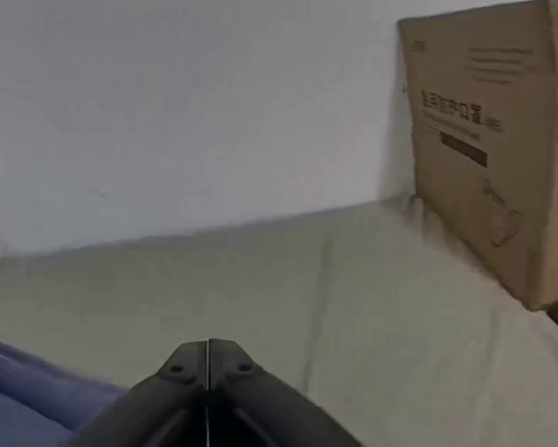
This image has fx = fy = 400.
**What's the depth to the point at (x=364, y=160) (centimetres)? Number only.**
111.5

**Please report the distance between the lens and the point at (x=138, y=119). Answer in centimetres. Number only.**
101.1

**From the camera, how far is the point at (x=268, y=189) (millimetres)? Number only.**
1121

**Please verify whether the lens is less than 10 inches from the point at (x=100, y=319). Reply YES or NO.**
NO

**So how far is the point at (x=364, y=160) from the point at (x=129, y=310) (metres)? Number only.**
0.731

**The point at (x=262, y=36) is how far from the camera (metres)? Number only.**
0.960

